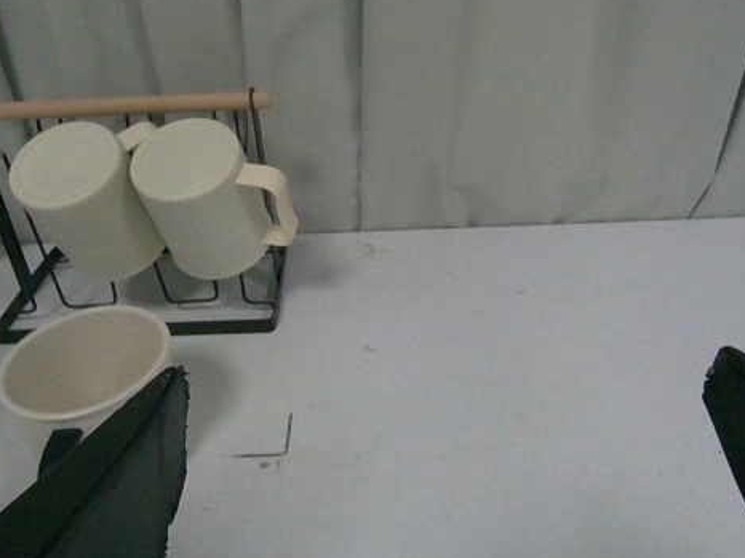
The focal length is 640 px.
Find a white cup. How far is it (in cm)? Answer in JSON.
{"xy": [69, 173], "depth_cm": 41.5}
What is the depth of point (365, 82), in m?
0.53
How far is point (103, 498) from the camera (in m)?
0.07
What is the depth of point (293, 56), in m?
0.51
